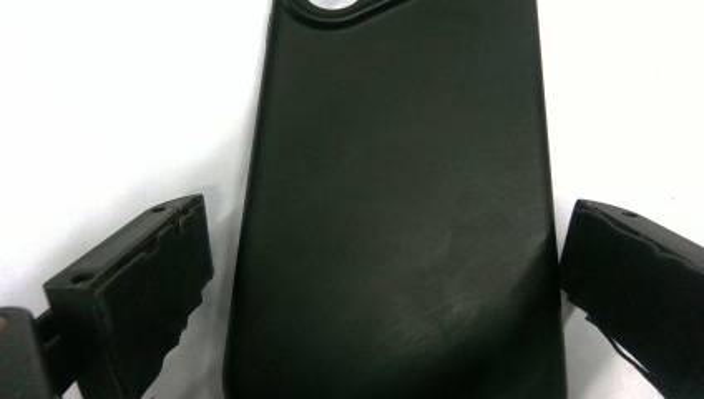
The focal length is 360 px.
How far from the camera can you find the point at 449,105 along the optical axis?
0.431 ft

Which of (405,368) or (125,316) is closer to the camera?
(125,316)

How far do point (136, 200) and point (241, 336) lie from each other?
63mm

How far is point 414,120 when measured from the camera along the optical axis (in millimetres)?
130

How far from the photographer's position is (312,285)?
4.60 inches

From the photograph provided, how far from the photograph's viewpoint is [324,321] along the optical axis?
114 millimetres

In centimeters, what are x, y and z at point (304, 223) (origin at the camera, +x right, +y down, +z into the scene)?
(-1.5, 0.8, 12.2)

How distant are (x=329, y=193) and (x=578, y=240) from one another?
74mm

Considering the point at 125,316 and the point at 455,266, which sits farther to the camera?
the point at 455,266

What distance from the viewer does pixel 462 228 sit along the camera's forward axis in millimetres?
121

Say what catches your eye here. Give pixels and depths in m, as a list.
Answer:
- black phone case (399, 206): 0.122 m

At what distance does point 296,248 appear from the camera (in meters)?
0.120

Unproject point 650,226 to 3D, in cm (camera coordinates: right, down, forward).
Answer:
(6.4, 0.6, 7.6)

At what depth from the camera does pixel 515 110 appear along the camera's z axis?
0.131 m

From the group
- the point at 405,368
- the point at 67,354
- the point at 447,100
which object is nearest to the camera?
the point at 67,354

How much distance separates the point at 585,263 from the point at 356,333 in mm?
66

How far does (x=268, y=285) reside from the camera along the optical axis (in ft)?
0.391

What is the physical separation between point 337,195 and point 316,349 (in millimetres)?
50
